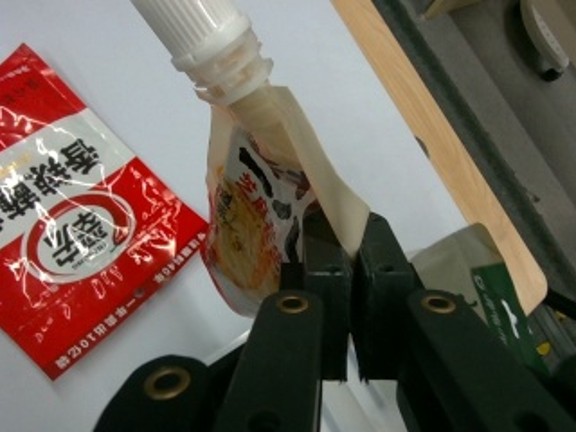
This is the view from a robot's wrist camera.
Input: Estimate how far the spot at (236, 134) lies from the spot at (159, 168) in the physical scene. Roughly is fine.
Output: approximately 26 cm
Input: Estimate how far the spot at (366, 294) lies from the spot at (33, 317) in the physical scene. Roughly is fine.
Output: approximately 29 cm
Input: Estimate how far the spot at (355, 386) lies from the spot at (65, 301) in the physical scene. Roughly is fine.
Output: approximately 25 cm
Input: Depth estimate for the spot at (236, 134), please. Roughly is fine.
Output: approximately 12 cm
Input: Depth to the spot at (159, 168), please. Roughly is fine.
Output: approximately 36 cm
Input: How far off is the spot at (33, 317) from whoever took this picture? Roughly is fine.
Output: approximately 29 cm
